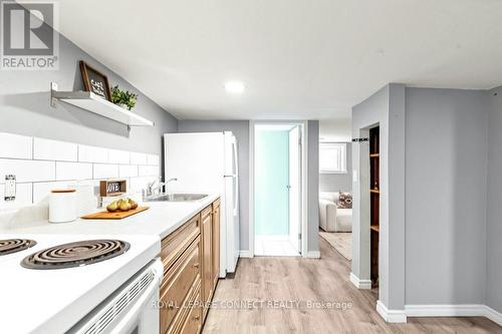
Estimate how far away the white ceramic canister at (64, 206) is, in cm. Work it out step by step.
Opposite edges: (62, 188), (62, 222)
Real span ≈ 17.6 cm
Span in pixels = 222 - 188 = 34 px
Focal length ≈ 270 px
Distance = focal length * real span / span in pixels = 270 * 17.6 / 34 = 139.8 cm
